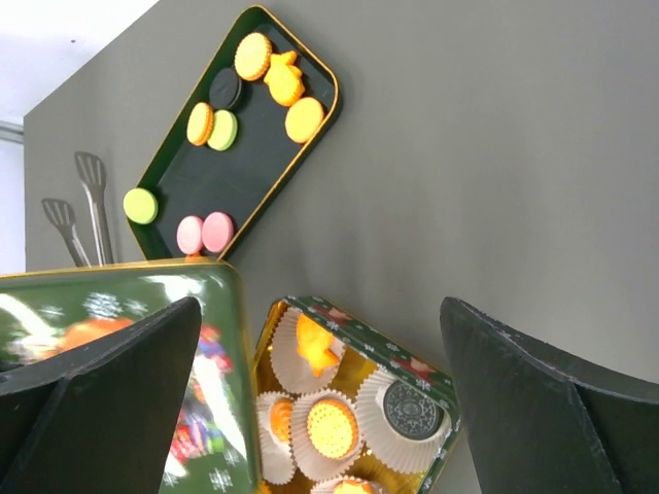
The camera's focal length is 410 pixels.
Is the separation between the tray at x=196, y=180 and the tool tip below 0.6 m? True or false?
true

